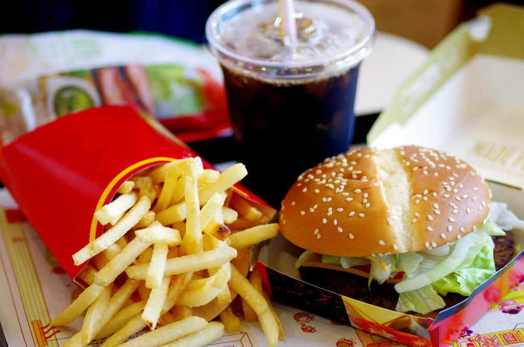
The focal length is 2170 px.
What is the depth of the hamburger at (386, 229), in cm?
112.0
